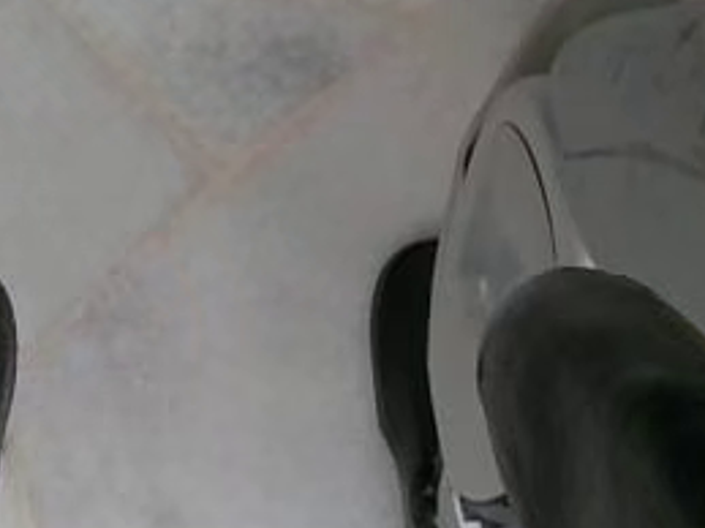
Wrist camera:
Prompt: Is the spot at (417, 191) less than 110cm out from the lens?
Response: Yes

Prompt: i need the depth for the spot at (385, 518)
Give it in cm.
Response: It's about 58.8cm away.

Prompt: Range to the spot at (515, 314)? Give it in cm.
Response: Depth: 10.4cm.

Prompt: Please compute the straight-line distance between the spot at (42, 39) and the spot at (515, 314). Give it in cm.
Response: Estimated: 52.0cm.

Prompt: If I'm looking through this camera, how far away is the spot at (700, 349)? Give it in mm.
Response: Close to 87mm.

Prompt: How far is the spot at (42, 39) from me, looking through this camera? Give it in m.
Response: 0.576m or so.

